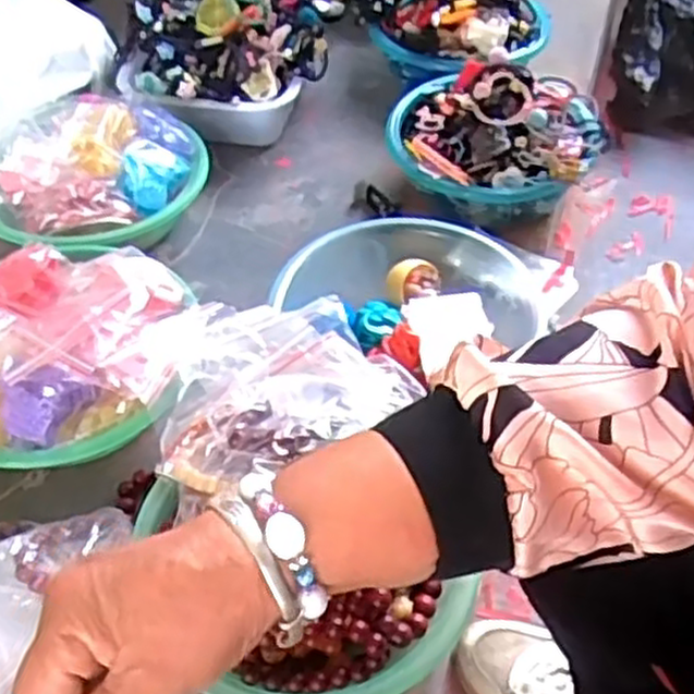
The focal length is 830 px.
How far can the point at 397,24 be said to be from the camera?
3.519ft

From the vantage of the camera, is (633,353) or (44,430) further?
(44,430)

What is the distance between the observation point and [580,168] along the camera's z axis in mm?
838

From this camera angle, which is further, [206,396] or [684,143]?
[684,143]

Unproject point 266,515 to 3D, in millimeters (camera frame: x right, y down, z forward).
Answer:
(-29, 61, 301)

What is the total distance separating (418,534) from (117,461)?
1.483 ft

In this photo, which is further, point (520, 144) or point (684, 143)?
point (684, 143)

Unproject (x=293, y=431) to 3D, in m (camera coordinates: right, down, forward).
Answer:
(-0.034, 0.054, 0.531)

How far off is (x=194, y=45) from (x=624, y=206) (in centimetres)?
67.0

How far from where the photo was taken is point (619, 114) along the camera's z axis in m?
1.348

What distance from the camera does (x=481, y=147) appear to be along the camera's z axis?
0.843m

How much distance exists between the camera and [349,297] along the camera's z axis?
800mm

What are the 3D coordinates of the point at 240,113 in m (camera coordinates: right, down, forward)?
(-0.122, -0.267, 0.967)

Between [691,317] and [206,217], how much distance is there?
680 millimetres

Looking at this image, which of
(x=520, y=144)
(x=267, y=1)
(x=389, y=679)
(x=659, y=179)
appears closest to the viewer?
(x=389, y=679)

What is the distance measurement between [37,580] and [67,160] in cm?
42.8

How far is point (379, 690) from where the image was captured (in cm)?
51.8

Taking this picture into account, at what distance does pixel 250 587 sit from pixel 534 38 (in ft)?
3.090

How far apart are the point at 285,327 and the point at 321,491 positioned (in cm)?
38.5

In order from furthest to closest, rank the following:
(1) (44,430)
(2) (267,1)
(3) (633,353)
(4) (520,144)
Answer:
(2) (267,1), (4) (520,144), (1) (44,430), (3) (633,353)

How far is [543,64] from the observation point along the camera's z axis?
1150mm

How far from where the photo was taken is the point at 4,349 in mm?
674

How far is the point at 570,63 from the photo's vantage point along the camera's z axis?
1177 millimetres
